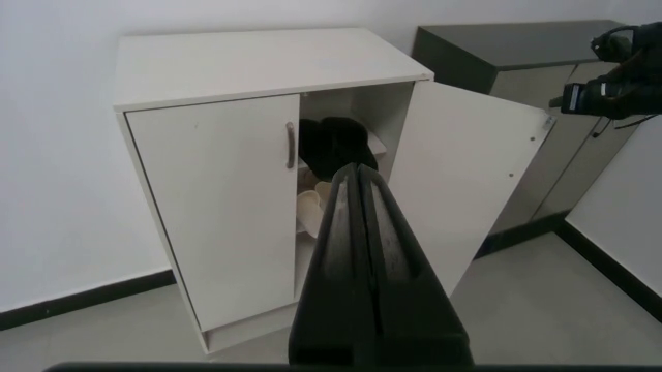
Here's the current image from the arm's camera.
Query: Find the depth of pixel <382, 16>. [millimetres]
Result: It's about 684 millimetres away.
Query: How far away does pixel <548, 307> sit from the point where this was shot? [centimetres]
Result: Maybe 99.7 centimetres.
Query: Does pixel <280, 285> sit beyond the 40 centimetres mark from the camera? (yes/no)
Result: Yes.
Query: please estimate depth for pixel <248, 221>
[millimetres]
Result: Roughly 556 millimetres.
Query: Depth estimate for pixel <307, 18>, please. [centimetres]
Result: It's about 63.3 centimetres away.
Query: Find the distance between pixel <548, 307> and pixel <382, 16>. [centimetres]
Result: About 93.9 centimetres, straight-line.
